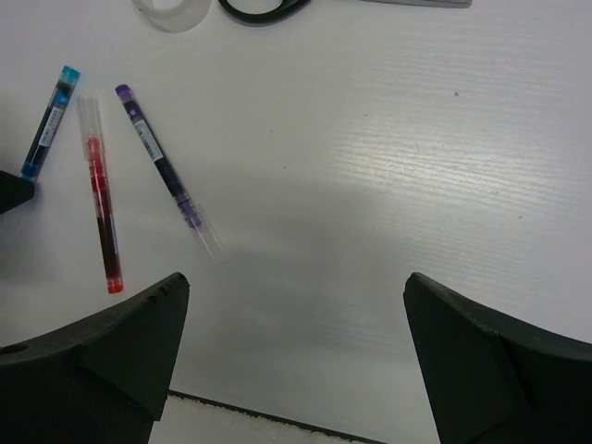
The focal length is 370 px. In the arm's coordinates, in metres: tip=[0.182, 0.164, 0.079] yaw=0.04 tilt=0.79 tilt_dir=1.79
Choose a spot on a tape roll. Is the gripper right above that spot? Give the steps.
Tape roll: at (178, 18)
Going straight down, the gripper lands at: (322, 249)
Error right in the image ~ -0.096 m
Error up in the image ~ 0.155 m
Image right, in the arm's axes = (cos(yaw), sin(yaw)) = (cos(0.04), sin(0.04)) = (0.999, 0.040)
Image up, in the arm's axes = (-sin(yaw), cos(yaw)) = (-0.040, 0.999)
Move = error right * image right + error up * image up = -0.096 * (0.999, 0.040) + 0.155 * (-0.040, 0.999) = (-0.102, 0.151) m
New position = tip + move = (0.182, 0.164) + (-0.102, 0.151) = (0.080, 0.315) m
Distance to move = sqrt((-0.102)**2 + 0.151**2) = 0.182 m
Lined up (within 0.02 m)? 0.182 >= 0.02, so no
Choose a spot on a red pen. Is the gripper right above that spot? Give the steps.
Red pen: at (89, 119)
Going straight down, the gripper lands at: (322, 249)
Error right in the image ~ -0.166 m
Error up in the image ~ 0.092 m
Image right, in the arm's axes = (cos(yaw), sin(yaw)) = (cos(0.04), sin(0.04)) = (0.999, 0.040)
Image up, in the arm's axes = (-sin(yaw), cos(yaw)) = (-0.040, 0.999)
Move = error right * image right + error up * image up = -0.166 * (0.999, 0.040) + 0.092 * (-0.040, 0.999) = (-0.170, 0.085) m
New position = tip + move = (0.182, 0.164) + (-0.170, 0.085) = (0.012, 0.249) m
Distance to move = sqrt((-0.170)**2 + 0.085**2) = 0.190 m
Lined up (within 0.02 m)? 0.190 >= 0.02, so no
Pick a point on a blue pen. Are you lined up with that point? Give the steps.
Blue pen: at (68, 78)
Going straight down, the gripper lands at: (322, 249)
Error right in the image ~ -0.176 m
Error up in the image ~ 0.120 m
Image right, in the arm's axes = (cos(yaw), sin(yaw)) = (cos(0.04), sin(0.04)) = (0.999, 0.040)
Image up, in the arm's axes = (-sin(yaw), cos(yaw)) = (-0.040, 0.999)
Move = error right * image right + error up * image up = -0.176 * (0.999, 0.040) + 0.120 * (-0.040, 0.999) = (-0.181, 0.113) m
New position = tip + move = (0.182, 0.164) + (-0.181, 0.113) = (0.001, 0.277) m
Distance to move = sqrt((-0.181)**2 + 0.113**2) = 0.213 m
Lined up (within 0.02 m)? 0.213 >= 0.02, so no
